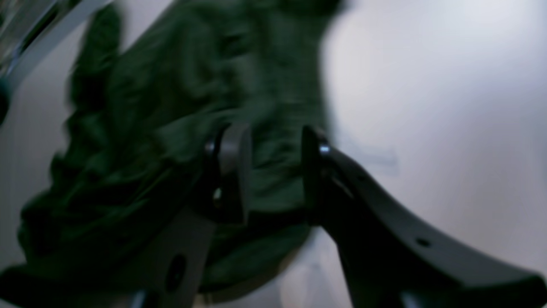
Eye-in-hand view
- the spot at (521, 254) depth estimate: 137 mm
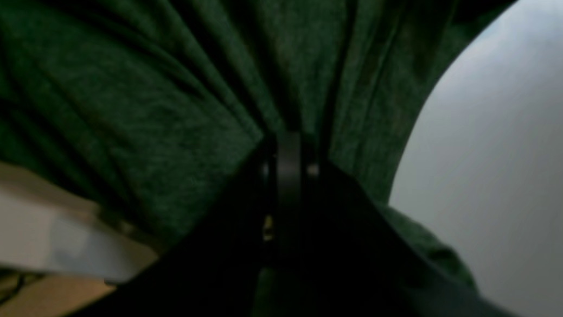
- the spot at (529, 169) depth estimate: 117 mm
